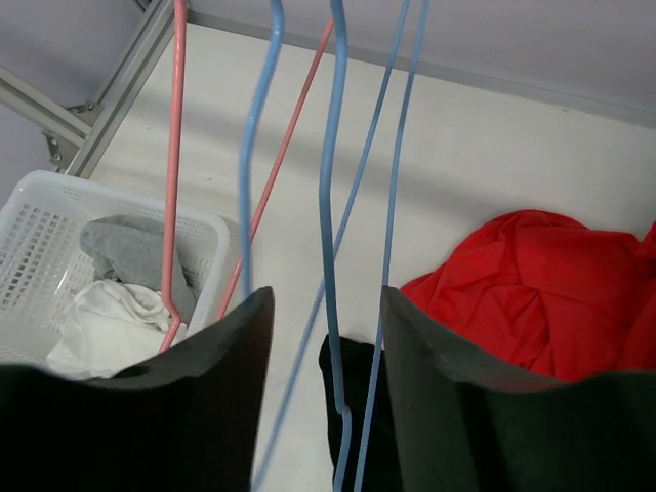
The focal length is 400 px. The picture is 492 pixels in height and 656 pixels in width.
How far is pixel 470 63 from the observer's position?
0.56m

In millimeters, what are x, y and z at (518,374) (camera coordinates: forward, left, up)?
(73, -35, -23)

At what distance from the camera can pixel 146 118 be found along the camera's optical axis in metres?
0.67

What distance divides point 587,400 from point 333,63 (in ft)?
2.16

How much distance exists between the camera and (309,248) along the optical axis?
0.55 meters

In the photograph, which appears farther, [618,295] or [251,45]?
[251,45]

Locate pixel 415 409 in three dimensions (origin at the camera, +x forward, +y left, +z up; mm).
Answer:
(92, -20, -37)

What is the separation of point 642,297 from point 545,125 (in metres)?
0.24

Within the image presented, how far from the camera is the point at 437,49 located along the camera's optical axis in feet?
1.83

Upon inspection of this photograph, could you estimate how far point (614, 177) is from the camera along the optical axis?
1.579ft

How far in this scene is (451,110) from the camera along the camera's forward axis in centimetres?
55.2

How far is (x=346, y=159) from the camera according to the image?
0.57 metres

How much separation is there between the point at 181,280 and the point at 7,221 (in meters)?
0.26

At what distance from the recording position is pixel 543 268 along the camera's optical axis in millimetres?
449

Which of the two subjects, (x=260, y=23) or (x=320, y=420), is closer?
(x=320, y=420)

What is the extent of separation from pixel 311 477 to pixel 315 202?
1.140 feet

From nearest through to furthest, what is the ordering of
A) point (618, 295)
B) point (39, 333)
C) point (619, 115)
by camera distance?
1. point (618, 295)
2. point (619, 115)
3. point (39, 333)

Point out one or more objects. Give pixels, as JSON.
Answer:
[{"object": "blue hanger wires", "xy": [326, 205]}]
